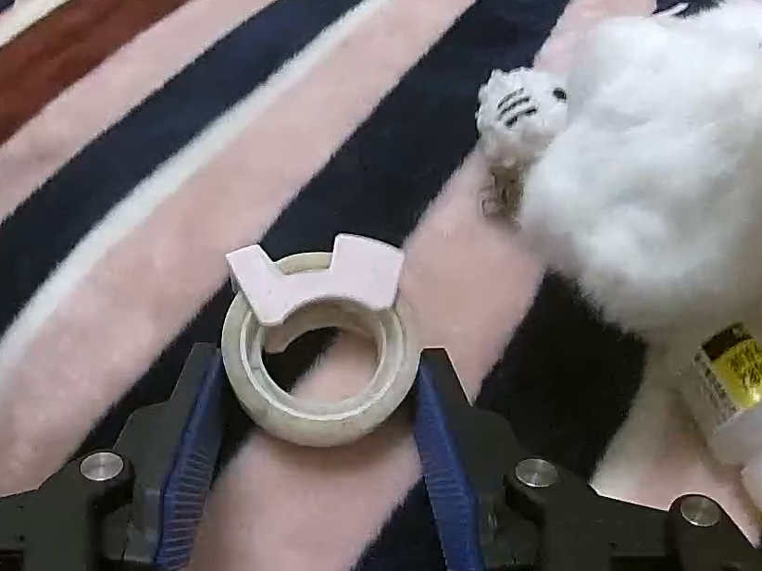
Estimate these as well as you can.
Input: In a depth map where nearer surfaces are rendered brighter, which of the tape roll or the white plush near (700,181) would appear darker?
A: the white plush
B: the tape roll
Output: B
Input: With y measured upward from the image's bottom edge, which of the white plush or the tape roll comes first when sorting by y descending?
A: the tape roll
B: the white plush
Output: B
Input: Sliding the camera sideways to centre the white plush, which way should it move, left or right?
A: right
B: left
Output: A
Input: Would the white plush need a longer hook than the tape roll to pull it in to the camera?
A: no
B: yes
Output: A
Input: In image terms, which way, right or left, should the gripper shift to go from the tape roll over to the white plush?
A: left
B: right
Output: B
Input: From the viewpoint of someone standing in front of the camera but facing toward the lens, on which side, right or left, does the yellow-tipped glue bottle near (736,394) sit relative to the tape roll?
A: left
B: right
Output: A
